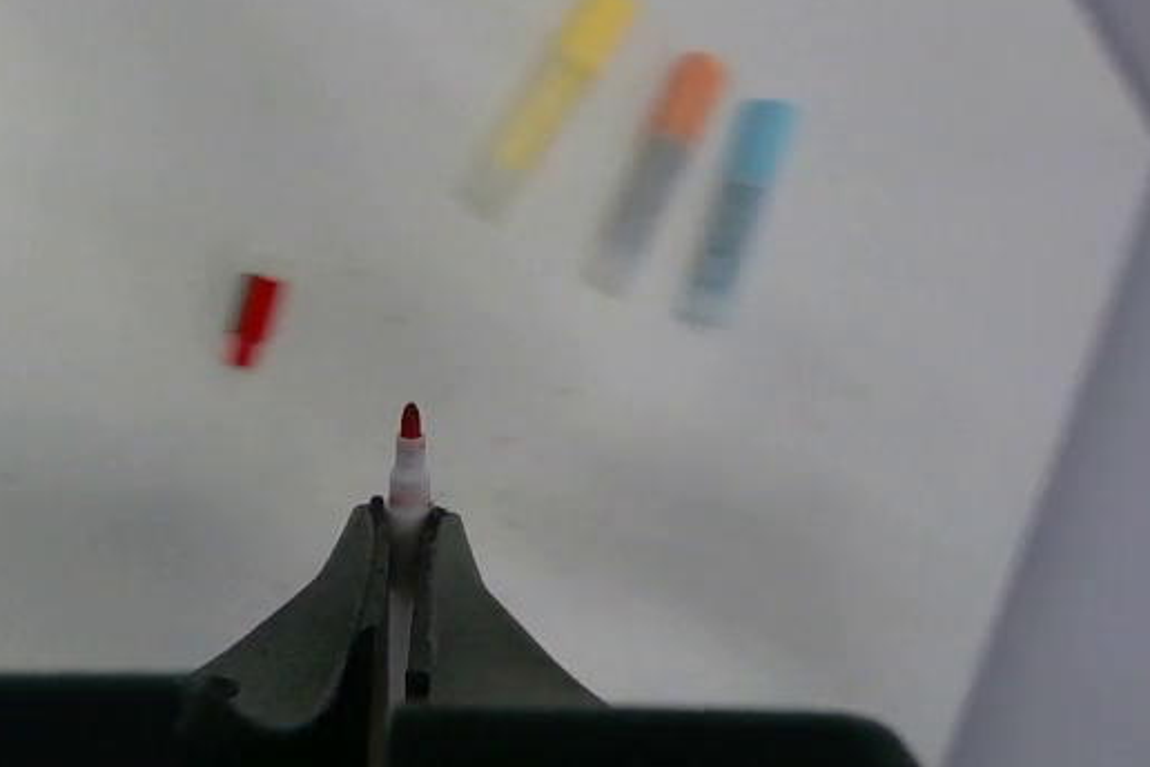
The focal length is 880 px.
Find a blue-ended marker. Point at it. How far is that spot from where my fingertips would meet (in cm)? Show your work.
Where the fingertips would meet: pixel (416, 528), depth ≈ 14.9 cm
Blue-ended marker: pixel (763, 123), depth ≈ 43.2 cm
Forward = object depth − fingertip depth = 43.2 − 14.9 = 28.3 cm
Right of the fingertips ≈ 16.1 cm
Down from the fingertips ≈ -16.8 cm
Distance = √(forward² + right² + down²) = √(28.3² + 16.1² + (-16.8)²) = 36.6 cm
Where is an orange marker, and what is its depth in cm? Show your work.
Position in the image: (694, 85)
Edges: (601, 289), (708, 54)
Apparent span = √((708 − 601)² + (289 − 54)²) = 258 px
Physical span ≈ 12.0 cm
Distance = focal length × physical span / apparent span = 880 × 12.0 / 258 = 40.9 cm
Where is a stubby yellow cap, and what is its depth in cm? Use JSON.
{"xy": [611, 5], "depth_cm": 39.2}
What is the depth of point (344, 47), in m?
0.331
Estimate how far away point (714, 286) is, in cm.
43.8
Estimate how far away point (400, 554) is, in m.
0.123
